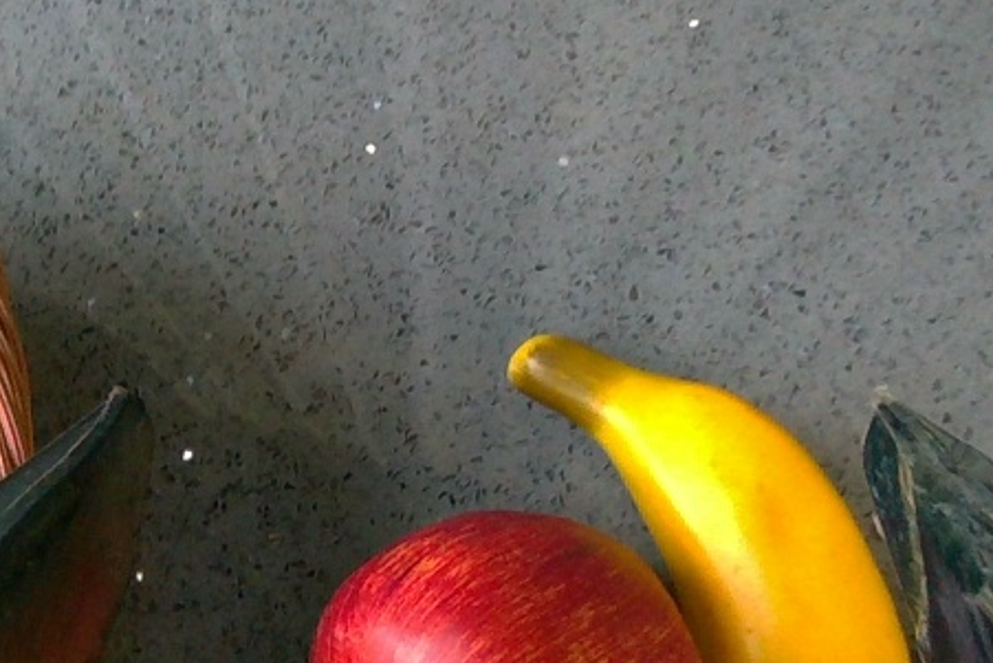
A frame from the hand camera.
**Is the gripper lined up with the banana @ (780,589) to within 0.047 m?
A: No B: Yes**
A

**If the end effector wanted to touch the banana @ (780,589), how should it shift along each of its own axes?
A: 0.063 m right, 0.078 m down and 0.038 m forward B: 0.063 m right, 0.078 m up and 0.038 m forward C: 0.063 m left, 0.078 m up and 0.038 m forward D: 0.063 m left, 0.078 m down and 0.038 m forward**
A

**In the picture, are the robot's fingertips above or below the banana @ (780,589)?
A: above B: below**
A

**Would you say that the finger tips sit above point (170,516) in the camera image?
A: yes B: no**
A

